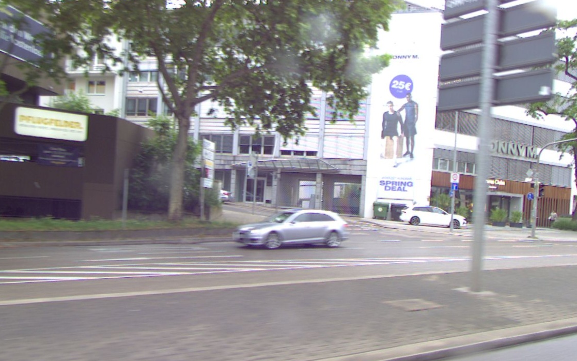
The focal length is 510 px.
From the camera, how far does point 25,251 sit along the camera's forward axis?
13862 millimetres

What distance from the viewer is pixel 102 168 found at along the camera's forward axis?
25361mm

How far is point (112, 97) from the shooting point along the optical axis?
48377 mm

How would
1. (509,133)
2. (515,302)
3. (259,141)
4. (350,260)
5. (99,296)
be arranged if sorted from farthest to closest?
(509,133), (259,141), (350,260), (515,302), (99,296)

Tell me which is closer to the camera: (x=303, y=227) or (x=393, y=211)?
(x=303, y=227)

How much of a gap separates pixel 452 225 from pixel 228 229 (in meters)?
19.8

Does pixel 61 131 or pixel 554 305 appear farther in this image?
pixel 61 131

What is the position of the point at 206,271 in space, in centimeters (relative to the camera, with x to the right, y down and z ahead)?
(-173, 184, 1054)

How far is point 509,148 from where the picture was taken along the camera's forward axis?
49048 mm

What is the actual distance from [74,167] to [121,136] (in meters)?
2.99

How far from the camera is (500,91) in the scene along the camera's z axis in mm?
8895

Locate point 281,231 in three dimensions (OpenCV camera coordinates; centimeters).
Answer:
(-28, 184, 1883)

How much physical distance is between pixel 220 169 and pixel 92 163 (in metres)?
23.3

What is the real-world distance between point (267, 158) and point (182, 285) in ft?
124

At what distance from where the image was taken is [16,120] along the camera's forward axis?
23.1 m

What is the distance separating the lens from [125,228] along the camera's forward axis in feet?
63.4

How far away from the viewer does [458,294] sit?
820 centimetres

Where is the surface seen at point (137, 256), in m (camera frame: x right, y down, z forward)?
(-4.11, 2.00, 13.48)

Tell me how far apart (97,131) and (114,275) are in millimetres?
17610

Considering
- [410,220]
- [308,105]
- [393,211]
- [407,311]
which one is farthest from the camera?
[393,211]

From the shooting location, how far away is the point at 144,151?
29.0 metres

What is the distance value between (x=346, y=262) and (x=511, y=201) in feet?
128

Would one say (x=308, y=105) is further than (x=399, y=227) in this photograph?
No
